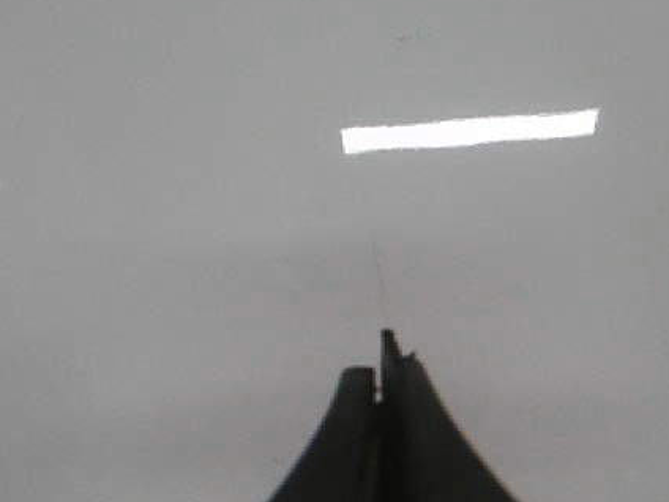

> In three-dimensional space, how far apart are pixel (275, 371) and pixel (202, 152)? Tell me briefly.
~0.093 m
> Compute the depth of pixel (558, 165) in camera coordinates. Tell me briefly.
Around 0.299 m.
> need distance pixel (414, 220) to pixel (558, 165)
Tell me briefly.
Around 0.060 m, point to point.
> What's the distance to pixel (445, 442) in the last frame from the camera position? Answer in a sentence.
I'd estimate 0.089 m.
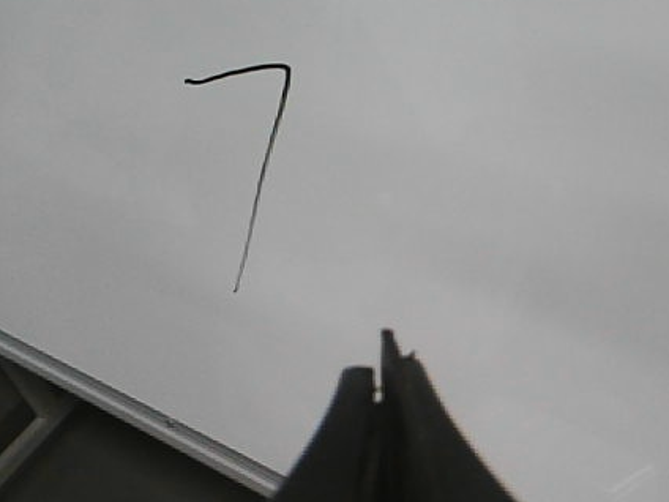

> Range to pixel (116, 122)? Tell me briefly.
Roughly 0.491 m.
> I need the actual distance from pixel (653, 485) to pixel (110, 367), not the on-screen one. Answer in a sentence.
I get 0.346 m.
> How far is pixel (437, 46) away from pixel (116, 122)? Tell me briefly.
Just about 0.225 m.
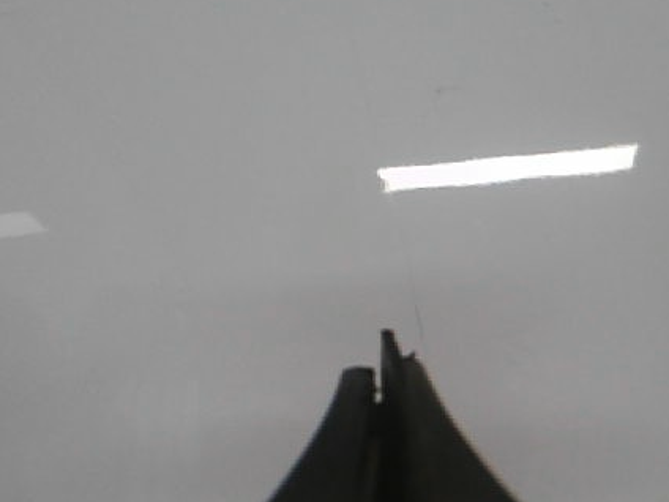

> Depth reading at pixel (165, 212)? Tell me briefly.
0.333 m or so.
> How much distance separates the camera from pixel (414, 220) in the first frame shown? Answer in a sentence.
It's about 0.305 m away.
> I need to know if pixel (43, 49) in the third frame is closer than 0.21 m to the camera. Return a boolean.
false
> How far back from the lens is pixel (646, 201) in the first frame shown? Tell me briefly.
Depth: 0.296 m.
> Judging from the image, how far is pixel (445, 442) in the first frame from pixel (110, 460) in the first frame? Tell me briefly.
Best guess: 0.269 m.
